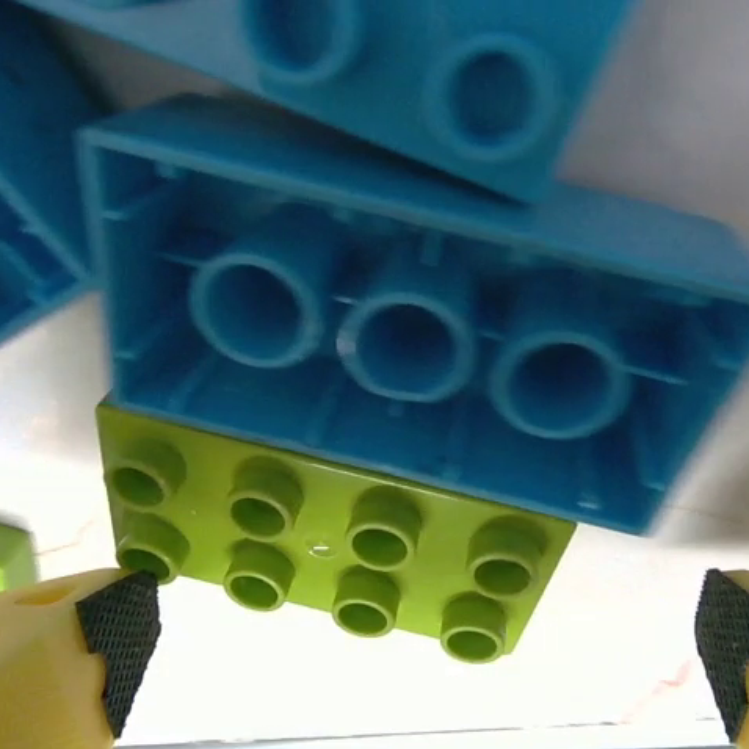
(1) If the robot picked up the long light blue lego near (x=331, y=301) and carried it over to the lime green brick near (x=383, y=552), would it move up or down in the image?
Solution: Down
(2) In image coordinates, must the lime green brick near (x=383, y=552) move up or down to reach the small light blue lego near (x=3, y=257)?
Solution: Up
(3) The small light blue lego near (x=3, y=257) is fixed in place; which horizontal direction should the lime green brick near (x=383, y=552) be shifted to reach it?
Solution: Left
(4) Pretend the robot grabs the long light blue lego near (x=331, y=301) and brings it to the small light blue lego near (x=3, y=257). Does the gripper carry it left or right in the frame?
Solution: Left
